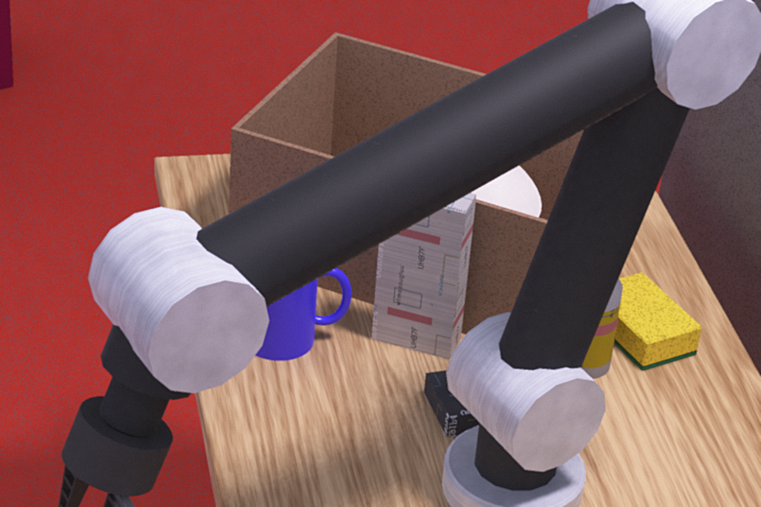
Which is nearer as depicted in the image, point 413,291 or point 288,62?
point 413,291

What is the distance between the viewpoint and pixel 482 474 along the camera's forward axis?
6.211ft

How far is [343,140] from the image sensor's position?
94.71 inches

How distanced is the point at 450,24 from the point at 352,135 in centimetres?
194.2

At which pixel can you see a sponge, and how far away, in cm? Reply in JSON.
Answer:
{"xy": [653, 325], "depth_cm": 211.2}

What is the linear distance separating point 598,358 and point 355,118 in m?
0.485

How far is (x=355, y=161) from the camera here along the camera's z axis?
160.1cm

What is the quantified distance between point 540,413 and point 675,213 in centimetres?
79.7

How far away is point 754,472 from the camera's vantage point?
1982mm

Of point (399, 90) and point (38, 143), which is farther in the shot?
point (38, 143)

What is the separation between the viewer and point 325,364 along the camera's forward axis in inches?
81.99

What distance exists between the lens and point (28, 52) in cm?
407.0

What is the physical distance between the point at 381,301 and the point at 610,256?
0.390 m

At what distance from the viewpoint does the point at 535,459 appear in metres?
1.833

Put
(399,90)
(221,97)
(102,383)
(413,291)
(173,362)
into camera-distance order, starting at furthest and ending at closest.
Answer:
(221,97), (102,383), (399,90), (413,291), (173,362)

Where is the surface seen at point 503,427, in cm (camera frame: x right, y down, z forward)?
(11.3, 16.0, 181.1)

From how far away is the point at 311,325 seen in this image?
2.082 m

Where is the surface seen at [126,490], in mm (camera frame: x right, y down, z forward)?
(-206, 193, 1603)
